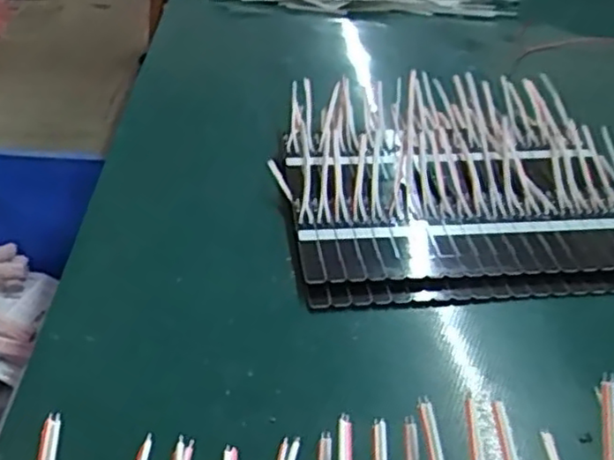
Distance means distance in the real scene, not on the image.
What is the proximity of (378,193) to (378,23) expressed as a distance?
356mm

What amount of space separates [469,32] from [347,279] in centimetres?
40.7

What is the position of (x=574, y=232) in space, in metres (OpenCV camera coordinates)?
(0.132, 0.001, 0.336)

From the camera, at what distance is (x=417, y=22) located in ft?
2.114

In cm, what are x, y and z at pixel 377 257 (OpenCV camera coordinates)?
(3.2, 1.3, 31.8)

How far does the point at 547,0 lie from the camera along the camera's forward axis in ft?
2.199

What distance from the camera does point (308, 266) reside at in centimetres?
31.7

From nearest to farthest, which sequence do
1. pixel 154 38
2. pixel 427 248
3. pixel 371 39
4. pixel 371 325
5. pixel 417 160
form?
pixel 371 325 → pixel 427 248 → pixel 417 160 → pixel 371 39 → pixel 154 38

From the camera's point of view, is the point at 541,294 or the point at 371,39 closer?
the point at 541,294

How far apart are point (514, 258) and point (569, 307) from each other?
0.110 ft

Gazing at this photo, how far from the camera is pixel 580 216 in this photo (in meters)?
0.346

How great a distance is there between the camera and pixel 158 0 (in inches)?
89.60

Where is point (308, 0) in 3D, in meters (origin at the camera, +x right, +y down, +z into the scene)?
(0.001, -0.228, 0.683)

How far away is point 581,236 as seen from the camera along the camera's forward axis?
33.4cm

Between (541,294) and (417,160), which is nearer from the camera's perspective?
(541,294)

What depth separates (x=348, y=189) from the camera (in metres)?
0.363

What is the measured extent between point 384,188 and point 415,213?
22 millimetres

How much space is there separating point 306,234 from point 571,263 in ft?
0.408

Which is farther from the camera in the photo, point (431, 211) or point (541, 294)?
point (431, 211)

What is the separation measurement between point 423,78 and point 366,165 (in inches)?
3.79

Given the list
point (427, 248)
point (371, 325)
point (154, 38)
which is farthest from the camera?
point (154, 38)

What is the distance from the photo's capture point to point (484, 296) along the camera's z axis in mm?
304

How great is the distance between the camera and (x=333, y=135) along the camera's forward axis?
393mm
